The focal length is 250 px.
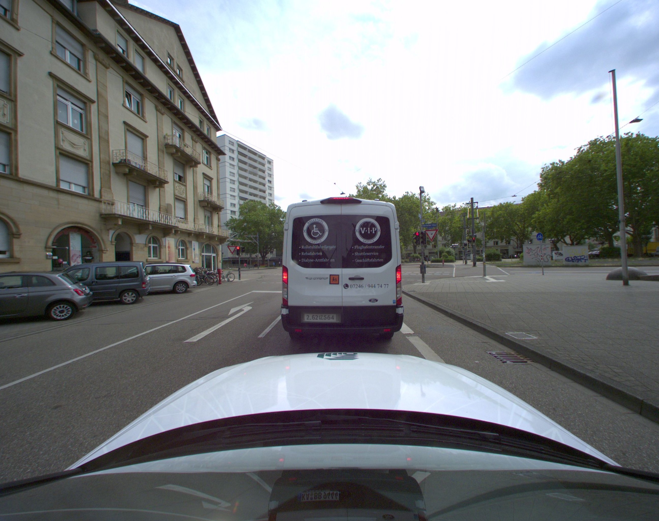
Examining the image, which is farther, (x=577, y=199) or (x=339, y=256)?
(x=577, y=199)

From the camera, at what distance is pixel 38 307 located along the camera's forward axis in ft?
24.1

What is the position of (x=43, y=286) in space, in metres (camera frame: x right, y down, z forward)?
(-8.86, 0.83, 7.52)

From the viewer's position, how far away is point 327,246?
3907 mm

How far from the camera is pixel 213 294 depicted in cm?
1293

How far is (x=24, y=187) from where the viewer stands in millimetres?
11650

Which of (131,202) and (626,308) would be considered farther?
(131,202)

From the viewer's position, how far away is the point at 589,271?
1819 cm

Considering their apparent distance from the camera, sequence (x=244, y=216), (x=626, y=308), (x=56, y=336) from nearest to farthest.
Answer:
(x=626, y=308) → (x=56, y=336) → (x=244, y=216)

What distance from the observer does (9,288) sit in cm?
786

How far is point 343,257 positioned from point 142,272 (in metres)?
10.7

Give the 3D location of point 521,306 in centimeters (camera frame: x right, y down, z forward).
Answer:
(497, 123, 654)

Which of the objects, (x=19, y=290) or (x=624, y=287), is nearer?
(x=19, y=290)

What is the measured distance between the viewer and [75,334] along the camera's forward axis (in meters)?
6.18

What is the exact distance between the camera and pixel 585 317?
511 centimetres

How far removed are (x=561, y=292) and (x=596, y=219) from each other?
48.3 metres

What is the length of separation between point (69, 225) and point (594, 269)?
3545 cm

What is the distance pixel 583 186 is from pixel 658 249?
52.3 ft

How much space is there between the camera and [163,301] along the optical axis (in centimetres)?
1133

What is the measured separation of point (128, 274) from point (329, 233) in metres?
10.9

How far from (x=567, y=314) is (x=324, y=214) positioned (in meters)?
5.85

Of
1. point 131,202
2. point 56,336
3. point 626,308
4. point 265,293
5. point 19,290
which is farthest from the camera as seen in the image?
point 131,202

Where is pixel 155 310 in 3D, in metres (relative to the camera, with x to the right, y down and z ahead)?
(-6.59, 1.87, 9.08)
